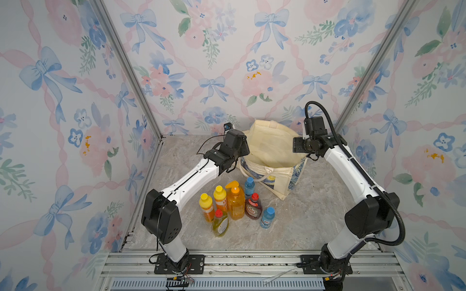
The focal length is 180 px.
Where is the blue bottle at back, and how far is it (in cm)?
(249, 186), 85.9 cm
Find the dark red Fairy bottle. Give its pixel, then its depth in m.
(253, 208), 0.803 m
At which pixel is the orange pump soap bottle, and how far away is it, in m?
(236, 198), 0.791 m
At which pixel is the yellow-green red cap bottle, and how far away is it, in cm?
(221, 224), 75.0 cm
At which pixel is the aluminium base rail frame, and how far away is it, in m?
(384, 265), 0.775 m
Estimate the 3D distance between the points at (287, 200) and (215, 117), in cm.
65.9
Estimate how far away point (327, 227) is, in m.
0.861
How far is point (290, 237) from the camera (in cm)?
83.4
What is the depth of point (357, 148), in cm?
103.4
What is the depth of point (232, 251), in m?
0.813
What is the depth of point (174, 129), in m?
1.235
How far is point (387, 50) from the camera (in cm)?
81.8
